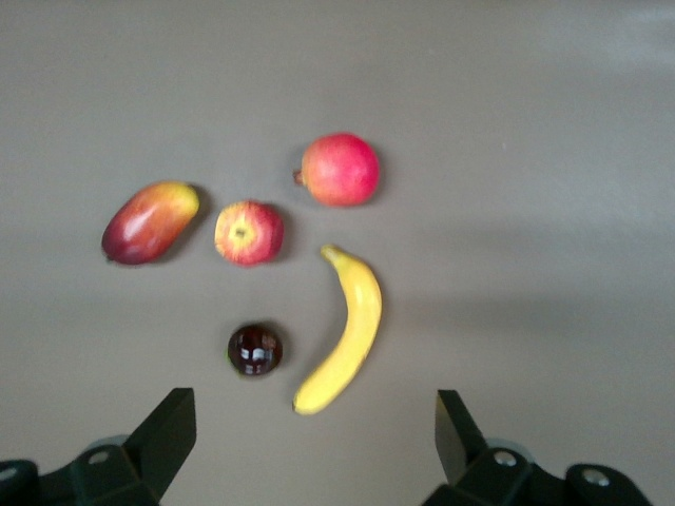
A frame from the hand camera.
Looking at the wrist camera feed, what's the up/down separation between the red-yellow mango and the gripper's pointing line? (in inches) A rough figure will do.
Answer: up: 3in
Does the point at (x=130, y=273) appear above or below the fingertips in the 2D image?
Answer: above
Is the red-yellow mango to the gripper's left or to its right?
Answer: left
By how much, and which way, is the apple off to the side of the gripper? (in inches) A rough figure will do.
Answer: left: 3in
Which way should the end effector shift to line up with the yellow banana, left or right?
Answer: right
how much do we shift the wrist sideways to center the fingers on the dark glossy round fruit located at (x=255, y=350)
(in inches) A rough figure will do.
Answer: left: 3in
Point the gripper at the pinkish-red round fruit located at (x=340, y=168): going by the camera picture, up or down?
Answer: up
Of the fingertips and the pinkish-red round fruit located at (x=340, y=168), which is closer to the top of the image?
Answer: the pinkish-red round fruit located at (x=340, y=168)
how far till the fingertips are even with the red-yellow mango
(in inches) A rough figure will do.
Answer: approx. 11in
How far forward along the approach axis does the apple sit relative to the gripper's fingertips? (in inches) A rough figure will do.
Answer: approx. 10in
